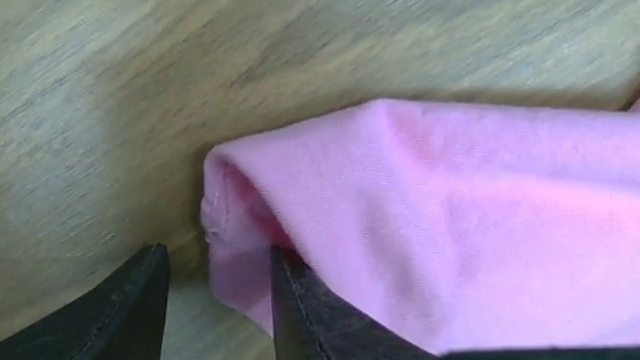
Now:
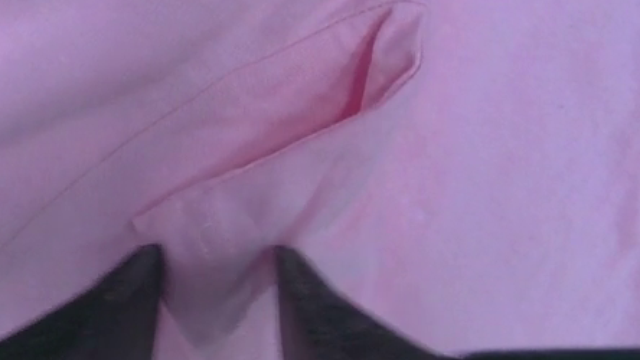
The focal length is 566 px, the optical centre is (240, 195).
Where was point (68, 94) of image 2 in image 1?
out of view
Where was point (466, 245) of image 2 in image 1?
out of view
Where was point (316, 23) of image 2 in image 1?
out of view
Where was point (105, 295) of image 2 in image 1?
on the gripper
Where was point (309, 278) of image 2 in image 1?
on the gripper
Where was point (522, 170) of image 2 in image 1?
out of view
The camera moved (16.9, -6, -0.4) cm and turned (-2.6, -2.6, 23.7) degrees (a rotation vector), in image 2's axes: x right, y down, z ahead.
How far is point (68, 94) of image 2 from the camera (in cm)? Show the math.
Same point in image 1: out of view, so can't triangulate
Depth ≈ 14.7 cm
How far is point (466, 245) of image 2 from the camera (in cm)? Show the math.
Same point in image 1: out of view, so can't triangulate
Depth ≈ 17.9 cm
